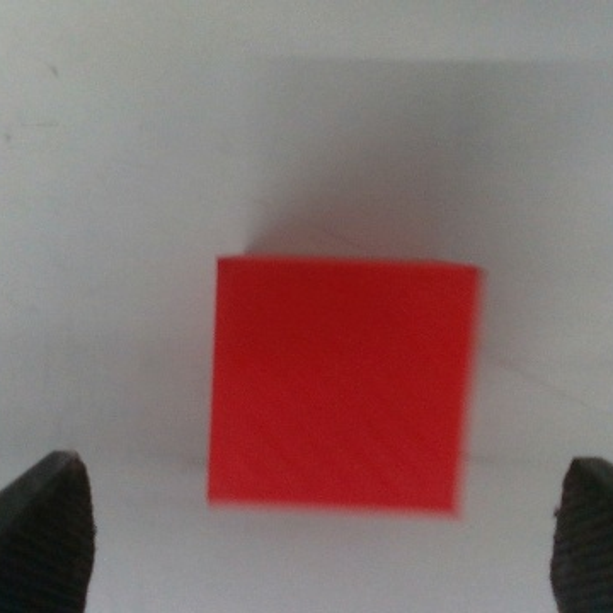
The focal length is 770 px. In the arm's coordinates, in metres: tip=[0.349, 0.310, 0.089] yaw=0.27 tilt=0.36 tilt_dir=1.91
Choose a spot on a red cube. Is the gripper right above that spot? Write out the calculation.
Red cube: at (343, 351)
Going straight down, the gripper lands at: (314, 483)
Gap right in the image ≈ 0.006 m
Gap up in the image ≈ 0.024 m
Image right, in the arm's axes = (cos(yaw), sin(yaw)) = (cos(0.27), sin(0.27)) = (0.964, 0.267)
Image up, in the arm's axes = (-sin(yaw), cos(yaw)) = (-0.267, 0.964)
Move = gap right × image right + gap up × image up = 0.006 × (0.964, 0.267) + 0.024 × (-0.267, 0.964) = (-0.001, 0.025) m
New position = tip + move = (0.349, 0.310) + (-0.001, 0.025) = (0.348, 0.335) m
Length of the move = √((-0.001)² + 0.025²) = 0.025 m
Lined up (within 0.02 m)? 0.025 ≥ 0.02, so no
